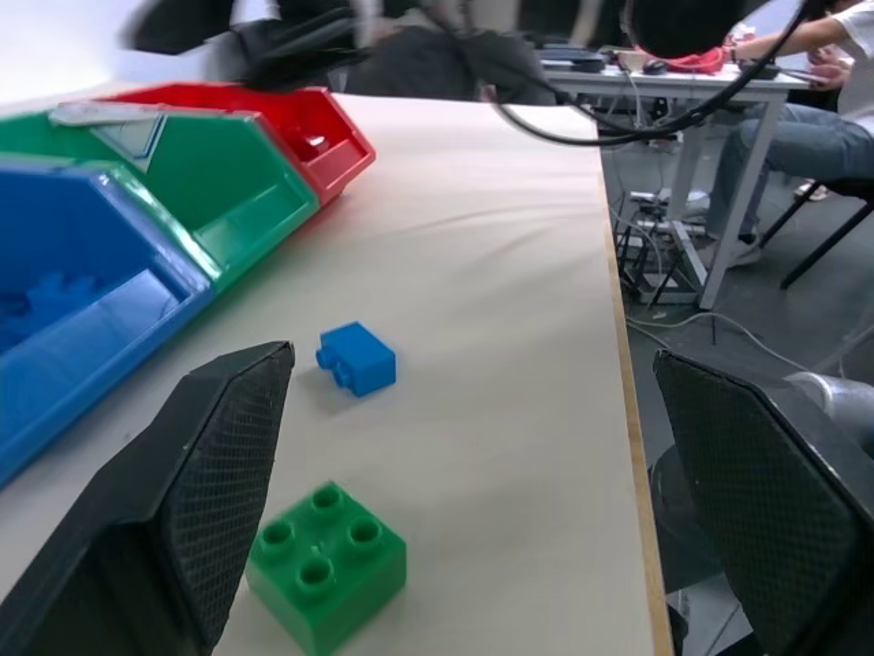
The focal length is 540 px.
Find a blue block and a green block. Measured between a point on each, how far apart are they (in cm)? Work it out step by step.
Blue block: at (362, 365), depth: about 21.6 cm
Green block: at (325, 566), depth: about 13.2 cm
Offset in the image plane: about 4.4 cm
Depth offset = 21.6 - 13.2 = 8.4 cm
Total distance = sqrt(offset in the image plane^2 + depth offset^2) = sqrt(4.4^2 + 8.4^2) = 9.5 cm
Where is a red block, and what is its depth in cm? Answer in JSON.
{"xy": [314, 133], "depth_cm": 43.1}
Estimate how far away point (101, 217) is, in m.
0.216
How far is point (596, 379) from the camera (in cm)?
23.9
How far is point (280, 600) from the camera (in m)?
0.132
